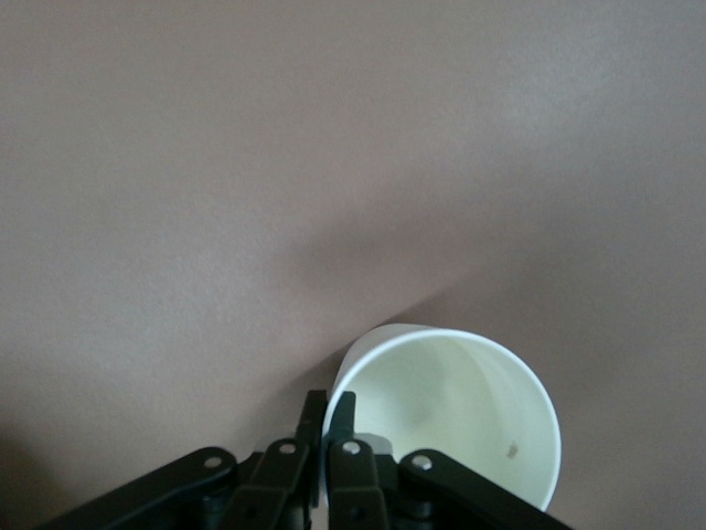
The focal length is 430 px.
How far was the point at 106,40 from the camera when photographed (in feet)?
0.688

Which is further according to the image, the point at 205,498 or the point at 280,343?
the point at 280,343

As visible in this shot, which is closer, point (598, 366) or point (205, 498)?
point (205, 498)

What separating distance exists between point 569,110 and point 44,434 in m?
0.311

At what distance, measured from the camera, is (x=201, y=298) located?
0.212m

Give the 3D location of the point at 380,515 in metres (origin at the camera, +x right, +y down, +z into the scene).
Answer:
(0.005, 0.050, 0.087)

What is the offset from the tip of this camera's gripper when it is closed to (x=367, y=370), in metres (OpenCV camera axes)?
(0.016, -0.012, 0.051)

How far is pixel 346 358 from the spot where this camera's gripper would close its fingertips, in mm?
38

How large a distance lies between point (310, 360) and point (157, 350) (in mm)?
76

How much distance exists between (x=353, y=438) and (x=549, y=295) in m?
0.142

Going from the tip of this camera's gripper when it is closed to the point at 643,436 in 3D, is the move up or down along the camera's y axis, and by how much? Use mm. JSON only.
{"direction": "down", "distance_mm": 25}

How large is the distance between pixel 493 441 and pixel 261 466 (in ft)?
0.348

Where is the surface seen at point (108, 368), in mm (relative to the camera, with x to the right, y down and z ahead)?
(-123, 49, 210)

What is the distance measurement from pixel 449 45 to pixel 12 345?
264 millimetres

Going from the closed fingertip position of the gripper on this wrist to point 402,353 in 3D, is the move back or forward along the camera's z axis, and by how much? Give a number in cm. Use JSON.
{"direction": "forward", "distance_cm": 5.1}

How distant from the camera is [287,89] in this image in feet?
0.700

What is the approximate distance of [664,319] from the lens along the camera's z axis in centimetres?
22.1

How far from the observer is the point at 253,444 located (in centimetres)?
21.3

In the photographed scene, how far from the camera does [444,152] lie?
0.217 meters

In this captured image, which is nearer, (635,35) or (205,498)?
(205,498)

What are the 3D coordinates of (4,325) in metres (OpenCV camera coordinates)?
(-0.173, 0.027, 0.208)

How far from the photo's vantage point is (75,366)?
210mm

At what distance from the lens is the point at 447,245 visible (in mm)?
217

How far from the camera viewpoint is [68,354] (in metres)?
0.209

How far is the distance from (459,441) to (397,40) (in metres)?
0.198
